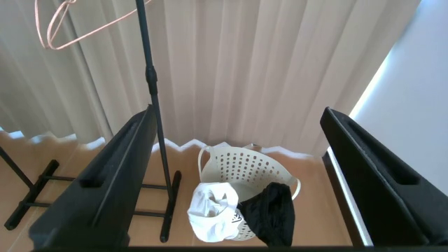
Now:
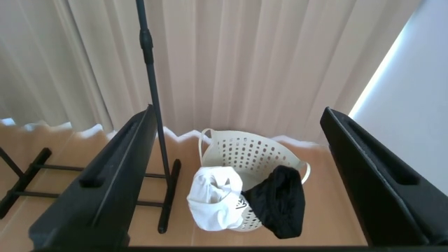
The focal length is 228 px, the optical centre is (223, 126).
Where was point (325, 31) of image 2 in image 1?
[316, 56]
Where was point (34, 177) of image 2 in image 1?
[43, 188]
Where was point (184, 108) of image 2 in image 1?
[184, 122]
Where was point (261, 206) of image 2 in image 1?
[255, 220]
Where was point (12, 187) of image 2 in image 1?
[24, 199]
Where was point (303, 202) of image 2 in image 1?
[293, 217]
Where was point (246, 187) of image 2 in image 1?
[243, 199]
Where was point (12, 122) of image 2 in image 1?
[21, 135]
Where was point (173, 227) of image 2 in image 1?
[174, 237]
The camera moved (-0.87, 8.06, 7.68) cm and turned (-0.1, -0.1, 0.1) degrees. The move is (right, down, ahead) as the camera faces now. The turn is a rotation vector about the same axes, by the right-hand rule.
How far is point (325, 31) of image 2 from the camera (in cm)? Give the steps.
In image 1: (316, 56)
Lens distortion: small
With the camera's turn undone = (316, 56) rotated by (0.1, 0.1, -0.1) degrees = (316, 55)
Parallax in y = 55 - 31 = 24 px
Pixels from centre = 55 - 126 = -71 px
Depth = (focal length · move down - pixels from centre · move ahead) / parallax = (228 · 8.06 - (-71) · 7.68) / 24 = (1837.68 - (-545.28)) / 24 = 2382.96 / 24 = 99.3 cm
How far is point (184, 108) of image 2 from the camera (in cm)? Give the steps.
In image 1: (184, 122)
Lens distortion: small
With the camera's turn undone = (184, 122) rotated by (0.1, 0.1, -0.1) degrees = (184, 122)
Parallax in y = 122 - 108 = 14 px
Pixels from centre = 122 - 126 = -4 px
Depth = (focal length · move down - pixels from centre · move ahead) / parallax = (228 · 8.06 - (-4) · 7.68) / 14 = (1837.68 - (-30.72)) / 14 = 1868.4 / 14 = 133.5 cm
